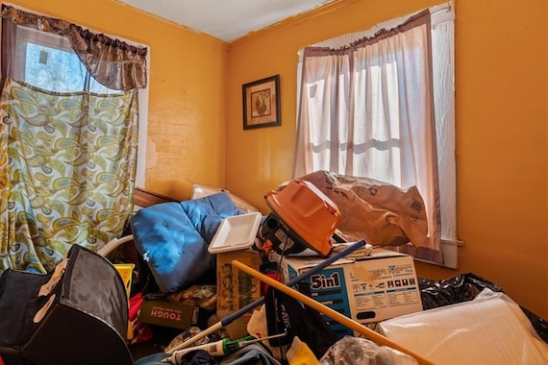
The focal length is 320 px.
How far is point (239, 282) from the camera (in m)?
1.640
